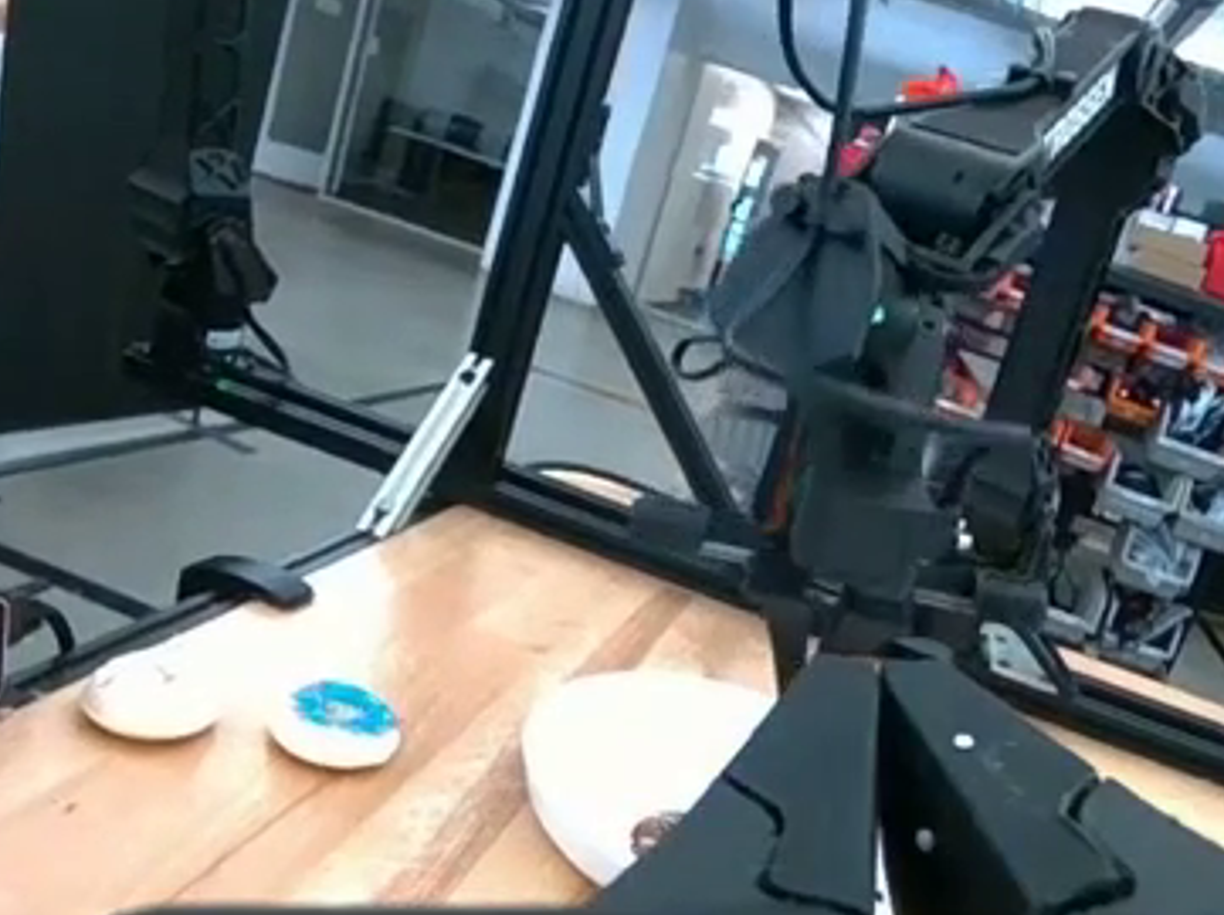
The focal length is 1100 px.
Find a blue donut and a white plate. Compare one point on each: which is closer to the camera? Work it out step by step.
Blue donut: at (333, 706), depth ≈ 45.1 cm
White plate: at (635, 737), depth ≈ 51.3 cm
Compare the depths: 45.1 < 51.3
Closer to the camera: blue donut
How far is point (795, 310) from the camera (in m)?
0.402
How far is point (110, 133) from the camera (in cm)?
244.9
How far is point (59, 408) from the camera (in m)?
2.616
